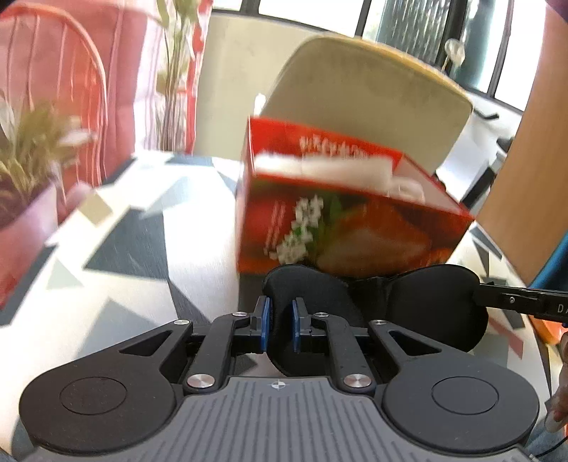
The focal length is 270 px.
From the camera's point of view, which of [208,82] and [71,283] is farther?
[208,82]

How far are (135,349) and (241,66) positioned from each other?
66.94 inches

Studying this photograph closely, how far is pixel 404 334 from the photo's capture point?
0.083 m

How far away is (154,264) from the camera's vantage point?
291 millimetres

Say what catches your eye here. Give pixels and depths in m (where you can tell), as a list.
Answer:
- potted plant (32, 171)
- beige padded chair (373, 92): 0.416 m
- red strawberry-print box (341, 213): 0.269 m
- black padded sleep mask (419, 306): 0.199 m

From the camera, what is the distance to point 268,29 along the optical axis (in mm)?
1221

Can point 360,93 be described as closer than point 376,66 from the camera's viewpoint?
No

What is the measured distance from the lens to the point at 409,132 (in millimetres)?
479

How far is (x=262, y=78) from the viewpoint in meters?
1.433

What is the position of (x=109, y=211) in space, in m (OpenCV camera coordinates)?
(-0.256, -0.043, 0.342)

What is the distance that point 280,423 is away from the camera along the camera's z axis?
0.046 metres

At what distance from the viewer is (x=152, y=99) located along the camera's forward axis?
51.4 cm

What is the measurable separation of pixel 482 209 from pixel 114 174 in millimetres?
1018

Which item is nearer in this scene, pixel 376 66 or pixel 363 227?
pixel 363 227

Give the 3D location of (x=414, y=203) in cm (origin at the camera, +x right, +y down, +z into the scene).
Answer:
(15.2, -4.1, 27.0)

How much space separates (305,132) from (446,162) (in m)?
1.170

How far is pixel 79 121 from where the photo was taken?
289 mm

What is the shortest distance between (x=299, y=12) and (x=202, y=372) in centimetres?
193.8
